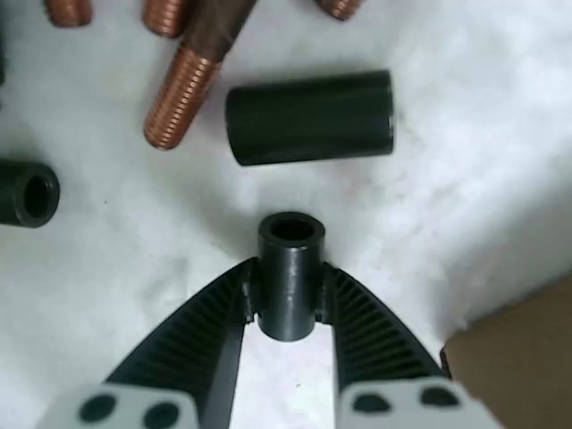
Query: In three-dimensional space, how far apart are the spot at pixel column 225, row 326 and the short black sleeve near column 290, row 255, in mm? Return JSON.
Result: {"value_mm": 25}
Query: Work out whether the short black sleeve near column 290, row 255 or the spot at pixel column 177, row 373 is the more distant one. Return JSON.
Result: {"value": "short black sleeve near column 290, row 255"}
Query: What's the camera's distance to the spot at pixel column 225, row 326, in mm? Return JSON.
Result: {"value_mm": 100}
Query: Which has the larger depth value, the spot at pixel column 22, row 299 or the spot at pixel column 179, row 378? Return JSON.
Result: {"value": "spot at pixel column 22, row 299"}
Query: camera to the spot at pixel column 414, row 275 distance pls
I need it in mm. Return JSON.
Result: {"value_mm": 122}
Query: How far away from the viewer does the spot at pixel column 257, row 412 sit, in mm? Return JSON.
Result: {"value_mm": 172}
